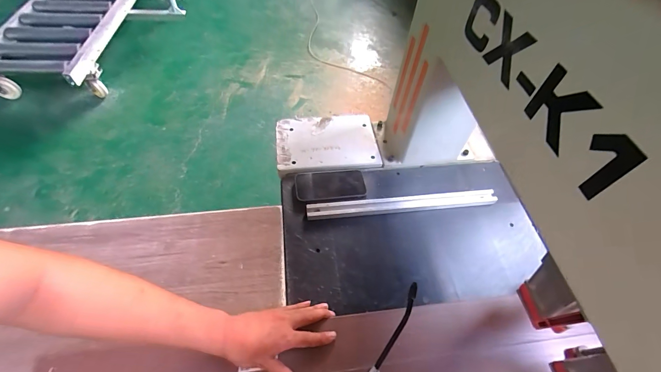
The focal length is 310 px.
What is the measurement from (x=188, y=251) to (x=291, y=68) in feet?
5.994

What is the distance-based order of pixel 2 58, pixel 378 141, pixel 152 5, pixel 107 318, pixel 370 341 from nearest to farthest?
pixel 107 318, pixel 370 341, pixel 378 141, pixel 2 58, pixel 152 5

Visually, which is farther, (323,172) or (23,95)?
(23,95)

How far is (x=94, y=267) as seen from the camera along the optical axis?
0.389 m

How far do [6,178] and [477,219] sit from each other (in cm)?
216.6

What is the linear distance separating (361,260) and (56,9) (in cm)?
253.9

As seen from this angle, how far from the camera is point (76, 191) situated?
5.203ft

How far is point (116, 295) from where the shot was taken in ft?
1.281

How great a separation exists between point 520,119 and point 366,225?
1.209ft

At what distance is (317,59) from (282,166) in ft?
5.444

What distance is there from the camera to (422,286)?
574 millimetres

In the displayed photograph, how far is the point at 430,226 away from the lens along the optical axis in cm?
65.6

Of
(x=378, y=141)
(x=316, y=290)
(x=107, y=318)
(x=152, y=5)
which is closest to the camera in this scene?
(x=107, y=318)

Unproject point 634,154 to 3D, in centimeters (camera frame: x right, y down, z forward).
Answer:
(22.8, -2.4, 23.1)

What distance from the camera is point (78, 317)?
366mm

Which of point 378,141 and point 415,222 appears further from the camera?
point 378,141

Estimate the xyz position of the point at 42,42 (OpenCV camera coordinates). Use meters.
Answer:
(-1.649, -0.823, 1.760)

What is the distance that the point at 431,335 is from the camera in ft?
1.683

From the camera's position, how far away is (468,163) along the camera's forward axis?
76.0 cm

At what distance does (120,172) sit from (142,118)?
14.88 inches

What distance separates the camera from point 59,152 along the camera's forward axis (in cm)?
167.3

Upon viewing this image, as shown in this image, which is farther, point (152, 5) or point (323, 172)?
point (152, 5)

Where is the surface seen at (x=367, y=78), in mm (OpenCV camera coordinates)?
(250, -727, 2081)
